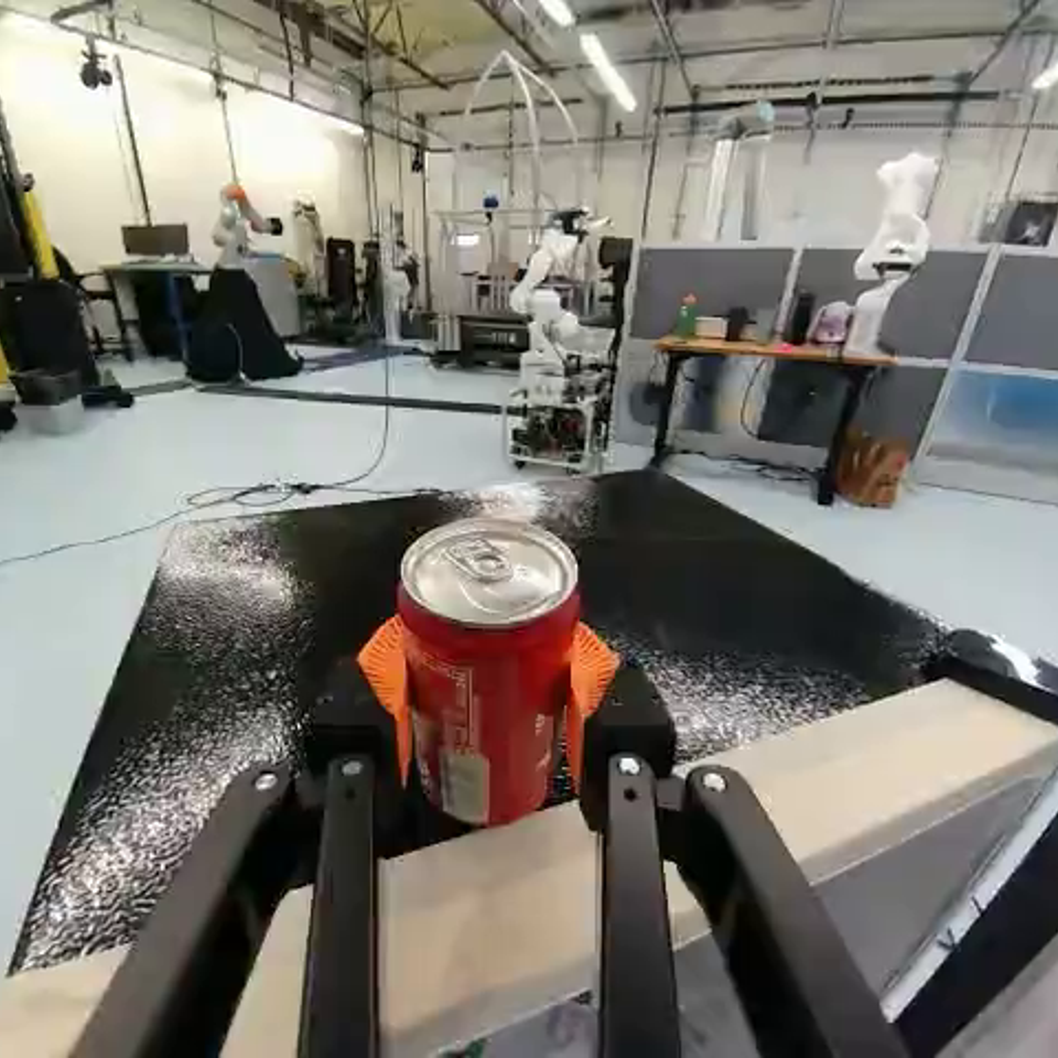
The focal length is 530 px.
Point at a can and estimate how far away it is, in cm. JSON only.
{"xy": [486, 600], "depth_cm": 15.6}
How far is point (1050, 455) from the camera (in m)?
2.71
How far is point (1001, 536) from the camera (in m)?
2.44
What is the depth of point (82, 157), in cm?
511.2
